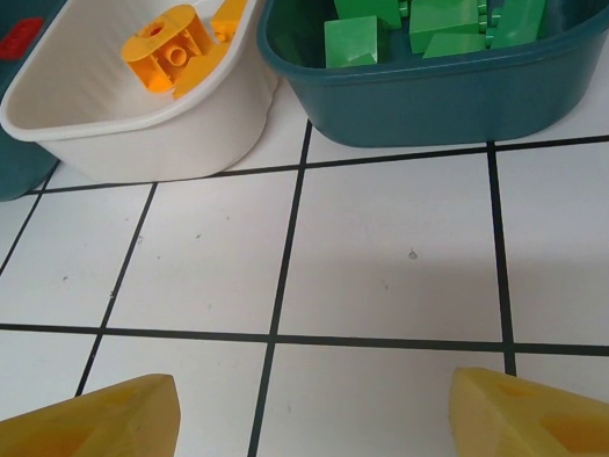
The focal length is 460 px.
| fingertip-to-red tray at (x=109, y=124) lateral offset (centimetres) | Not visible. |
